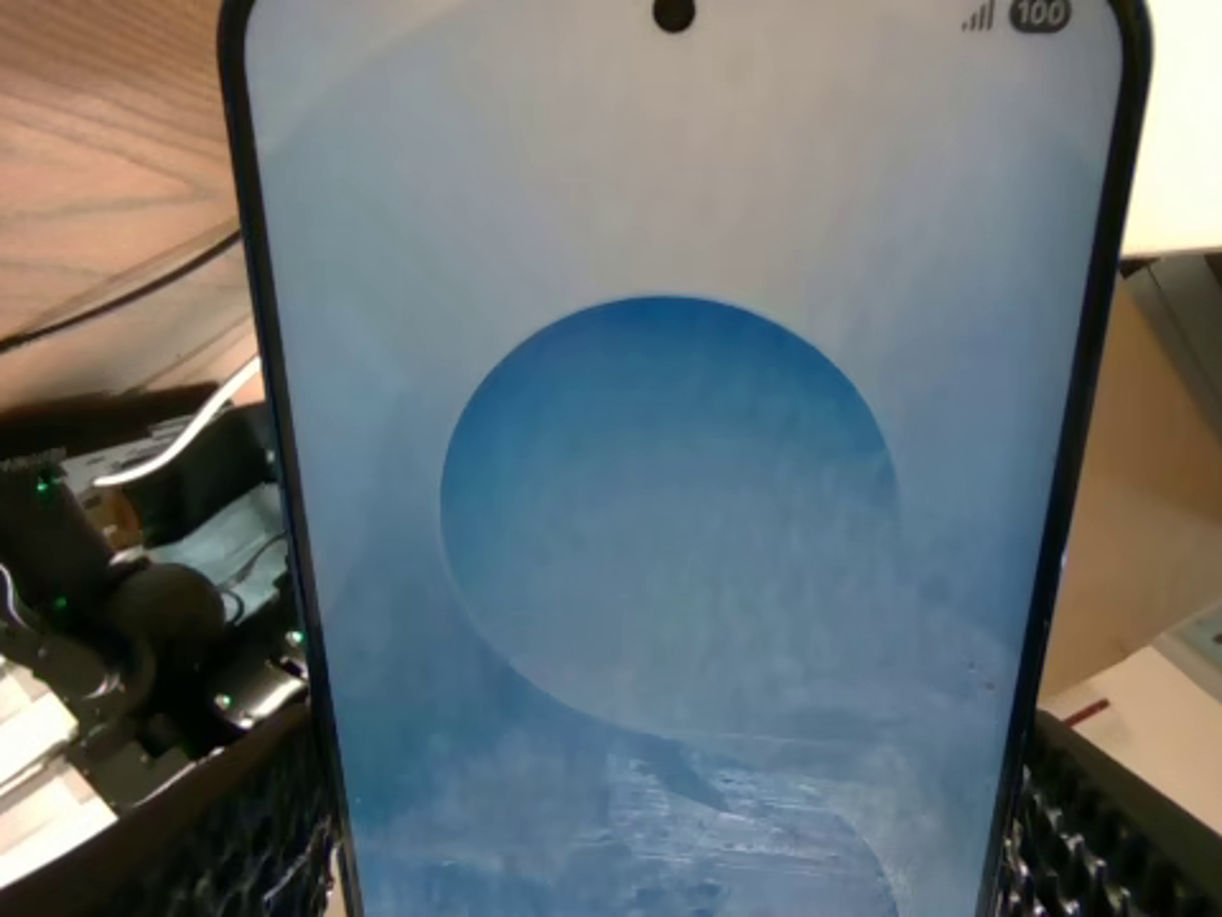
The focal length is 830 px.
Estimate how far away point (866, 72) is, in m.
0.067
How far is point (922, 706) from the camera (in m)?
0.085
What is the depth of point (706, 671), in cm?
8.4
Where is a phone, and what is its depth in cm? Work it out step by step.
Pixel: (686, 243)
Endpoints: (283, 458), (1078, 458)
Size in the image = 1078 − 283 = 795 px
True size ≈ 7.5 cm
Distance = focal length × true size ÷ size in the image = 830 × 7.5 ÷ 795 = 7.8 cm
